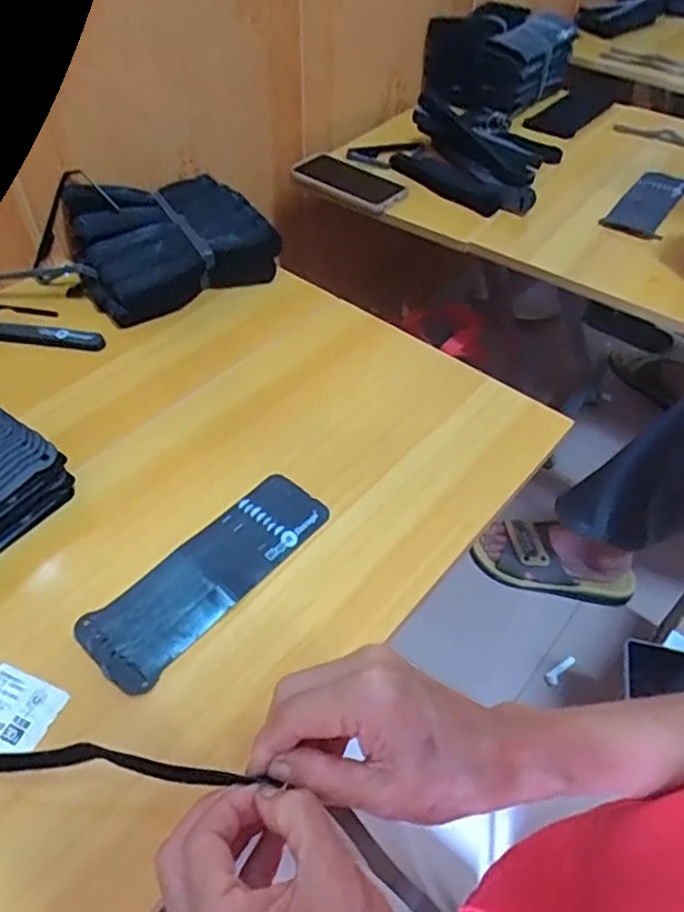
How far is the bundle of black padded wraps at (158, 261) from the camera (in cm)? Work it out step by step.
Edge pixels: (70, 248), (281, 248)
Real size ≈ 24.7 cm
Size in pixels = 281 − 70 = 211 px
Focal length ≈ 620 px
Distance from the camera = focal length × real size / size in pixels = 620 × 24.7 / 211 = 72.6 cm
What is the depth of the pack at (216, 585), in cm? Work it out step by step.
Edge pixels: (99, 669), (295, 483)
Real size ≈ 20.6 cm
Size in pixels = √((295 − 99)² + (669 − 483)²) = 270 px
Distance from the camera = focal length × real size / size in pixels = 620 × 20.6 / 270 = 47.3 cm
